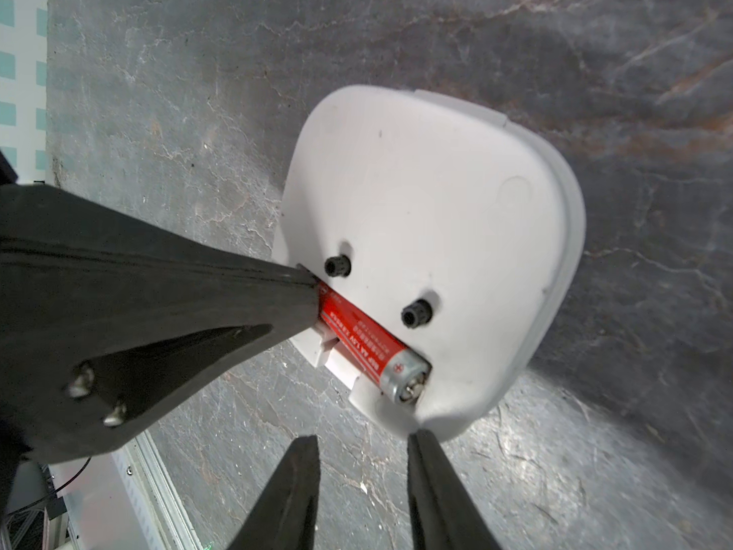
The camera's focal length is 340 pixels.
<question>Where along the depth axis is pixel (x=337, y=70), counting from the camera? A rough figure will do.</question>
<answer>Estimated at 15 cm.</answer>
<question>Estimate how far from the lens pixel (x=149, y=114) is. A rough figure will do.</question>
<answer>Close to 26 cm.</answer>
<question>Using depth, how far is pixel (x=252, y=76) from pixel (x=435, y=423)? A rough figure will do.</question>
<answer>roughly 18 cm</answer>
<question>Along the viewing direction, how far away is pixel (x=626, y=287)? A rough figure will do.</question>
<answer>Depth: 10 cm.</answer>
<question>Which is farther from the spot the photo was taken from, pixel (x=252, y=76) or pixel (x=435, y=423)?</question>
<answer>Looks like pixel (x=252, y=76).</answer>
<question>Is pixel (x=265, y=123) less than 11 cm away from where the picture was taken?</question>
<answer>no</answer>
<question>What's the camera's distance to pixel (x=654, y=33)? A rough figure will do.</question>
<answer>The camera is 9 cm from pixel (x=654, y=33).</answer>
